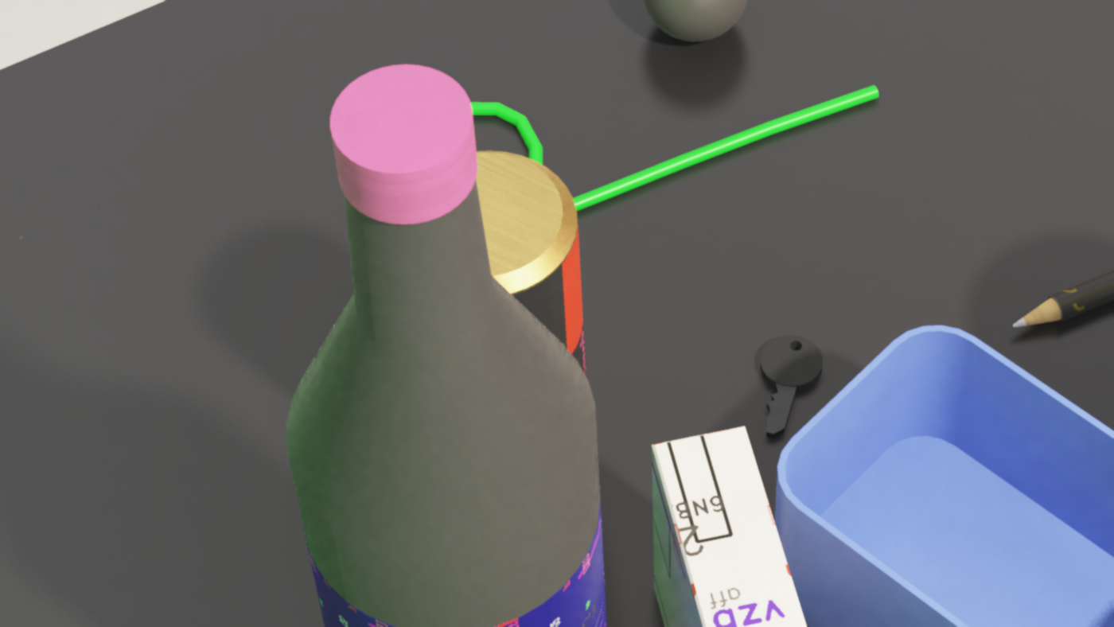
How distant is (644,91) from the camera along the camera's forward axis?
0.965m

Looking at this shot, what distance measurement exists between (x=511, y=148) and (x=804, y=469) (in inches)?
7.59

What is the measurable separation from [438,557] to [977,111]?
1.266 ft

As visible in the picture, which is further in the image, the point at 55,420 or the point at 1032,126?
the point at 1032,126

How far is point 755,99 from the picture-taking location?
0.961 meters

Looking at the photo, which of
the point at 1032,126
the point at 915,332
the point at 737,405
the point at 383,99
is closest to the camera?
the point at 383,99

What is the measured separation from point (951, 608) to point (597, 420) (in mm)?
132

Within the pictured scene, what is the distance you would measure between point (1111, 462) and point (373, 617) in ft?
0.836

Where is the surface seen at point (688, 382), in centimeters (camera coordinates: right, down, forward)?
(4.3, 2.3, 88.9)

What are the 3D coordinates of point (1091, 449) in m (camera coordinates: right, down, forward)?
(0.161, 0.041, 0.810)

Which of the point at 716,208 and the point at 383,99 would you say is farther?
the point at 716,208

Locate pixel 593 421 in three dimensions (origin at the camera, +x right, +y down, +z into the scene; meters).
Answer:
(0.009, 0.026, 0.655)

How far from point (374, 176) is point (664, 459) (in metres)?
0.236

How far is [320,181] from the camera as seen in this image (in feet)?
3.105

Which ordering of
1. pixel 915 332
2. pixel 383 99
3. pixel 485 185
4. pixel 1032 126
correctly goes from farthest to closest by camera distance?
pixel 1032 126, pixel 915 332, pixel 485 185, pixel 383 99

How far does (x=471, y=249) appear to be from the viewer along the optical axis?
1.933ft

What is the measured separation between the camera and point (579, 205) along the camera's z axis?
931 mm

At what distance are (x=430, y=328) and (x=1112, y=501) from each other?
300 mm

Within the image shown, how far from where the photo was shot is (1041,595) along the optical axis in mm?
833

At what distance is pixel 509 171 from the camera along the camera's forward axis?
0.772 meters

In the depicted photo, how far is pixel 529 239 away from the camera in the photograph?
757 millimetres

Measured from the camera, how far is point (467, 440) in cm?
62.1

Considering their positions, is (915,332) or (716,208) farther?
(716,208)
